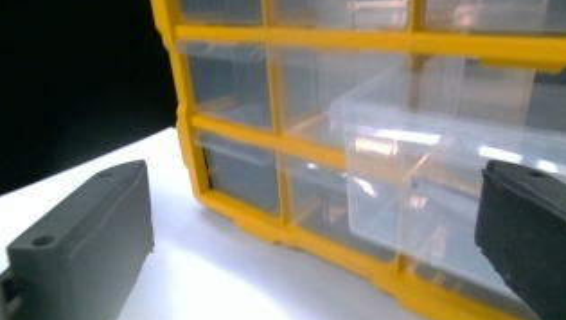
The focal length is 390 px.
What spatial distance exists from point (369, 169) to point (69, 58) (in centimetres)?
128.0

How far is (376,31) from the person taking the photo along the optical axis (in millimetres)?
254

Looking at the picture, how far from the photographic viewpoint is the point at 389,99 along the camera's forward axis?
0.750ft

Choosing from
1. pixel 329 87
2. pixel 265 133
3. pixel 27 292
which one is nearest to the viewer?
pixel 27 292

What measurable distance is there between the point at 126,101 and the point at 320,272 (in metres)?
1.219

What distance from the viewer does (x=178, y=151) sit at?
63.6cm

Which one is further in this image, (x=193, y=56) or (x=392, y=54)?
(x=193, y=56)

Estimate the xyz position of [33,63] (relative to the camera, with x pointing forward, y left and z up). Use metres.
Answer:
(1.132, 0.736, 0.284)

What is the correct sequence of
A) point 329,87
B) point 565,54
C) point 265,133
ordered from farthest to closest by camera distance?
point 265,133, point 329,87, point 565,54

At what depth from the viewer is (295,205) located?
1.255ft

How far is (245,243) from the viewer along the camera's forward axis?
1.348ft

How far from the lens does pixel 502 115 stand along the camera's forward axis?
9.10 inches

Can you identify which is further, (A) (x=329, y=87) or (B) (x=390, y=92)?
(A) (x=329, y=87)

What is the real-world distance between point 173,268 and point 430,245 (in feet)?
0.884

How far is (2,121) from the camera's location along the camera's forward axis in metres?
1.091

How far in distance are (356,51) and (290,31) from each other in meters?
0.059

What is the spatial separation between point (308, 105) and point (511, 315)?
214 mm

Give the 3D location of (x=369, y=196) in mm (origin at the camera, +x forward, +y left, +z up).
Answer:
(208, -46, -19)

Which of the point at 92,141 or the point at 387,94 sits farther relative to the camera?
the point at 92,141

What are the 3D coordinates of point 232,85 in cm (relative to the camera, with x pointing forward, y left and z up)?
(36.8, 4.8, 7.1)

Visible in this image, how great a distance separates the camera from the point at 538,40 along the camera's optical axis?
0.198 metres

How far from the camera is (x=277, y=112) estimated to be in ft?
1.120

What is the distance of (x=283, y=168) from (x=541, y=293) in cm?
28.1
